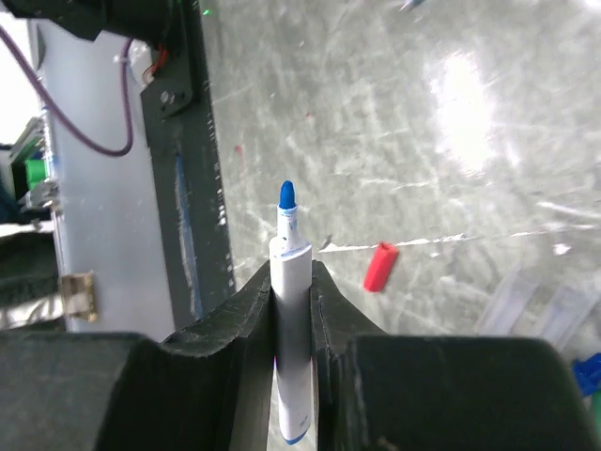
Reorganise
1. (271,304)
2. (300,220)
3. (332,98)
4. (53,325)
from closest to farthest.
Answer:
(271,304)
(332,98)
(300,220)
(53,325)

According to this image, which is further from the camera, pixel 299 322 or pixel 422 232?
pixel 422 232

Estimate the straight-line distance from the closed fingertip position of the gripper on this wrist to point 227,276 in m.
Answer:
0.21

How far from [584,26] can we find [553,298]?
122 mm

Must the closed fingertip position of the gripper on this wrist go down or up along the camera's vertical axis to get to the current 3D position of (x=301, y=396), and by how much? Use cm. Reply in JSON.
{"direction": "down", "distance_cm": 4.3}

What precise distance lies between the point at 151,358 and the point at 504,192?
0.19 meters

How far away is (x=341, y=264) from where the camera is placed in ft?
0.84

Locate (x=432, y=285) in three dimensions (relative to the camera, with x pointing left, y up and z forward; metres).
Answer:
(-0.073, -0.036, 0.214)

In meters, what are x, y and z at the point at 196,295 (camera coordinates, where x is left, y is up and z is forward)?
(0.114, -0.074, 0.380)

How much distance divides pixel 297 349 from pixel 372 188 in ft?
0.45

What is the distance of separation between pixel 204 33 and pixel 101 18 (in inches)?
3.33

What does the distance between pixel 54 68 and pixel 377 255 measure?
27.94 inches

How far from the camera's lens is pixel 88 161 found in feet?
1.86

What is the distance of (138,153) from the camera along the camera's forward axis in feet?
1.46

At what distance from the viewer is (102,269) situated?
55.6 centimetres

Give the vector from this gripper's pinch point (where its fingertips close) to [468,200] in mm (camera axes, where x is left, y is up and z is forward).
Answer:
(-91, 31, 48)

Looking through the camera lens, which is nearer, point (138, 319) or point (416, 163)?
point (416, 163)

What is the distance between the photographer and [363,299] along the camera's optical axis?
24.7 cm

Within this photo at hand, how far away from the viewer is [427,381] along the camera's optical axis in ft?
0.10

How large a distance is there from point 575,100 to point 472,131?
45 mm

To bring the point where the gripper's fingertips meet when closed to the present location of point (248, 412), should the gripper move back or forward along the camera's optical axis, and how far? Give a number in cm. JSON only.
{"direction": "back", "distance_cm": 7.5}

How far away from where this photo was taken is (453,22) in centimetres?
19.4

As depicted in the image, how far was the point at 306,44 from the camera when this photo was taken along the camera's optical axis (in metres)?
0.26

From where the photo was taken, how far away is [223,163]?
33.9 centimetres

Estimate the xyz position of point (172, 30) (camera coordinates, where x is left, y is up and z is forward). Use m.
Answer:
(0.132, 0.189, 0.358)

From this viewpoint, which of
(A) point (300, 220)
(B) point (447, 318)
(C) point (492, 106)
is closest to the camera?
(C) point (492, 106)

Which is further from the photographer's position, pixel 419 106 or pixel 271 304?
pixel 419 106
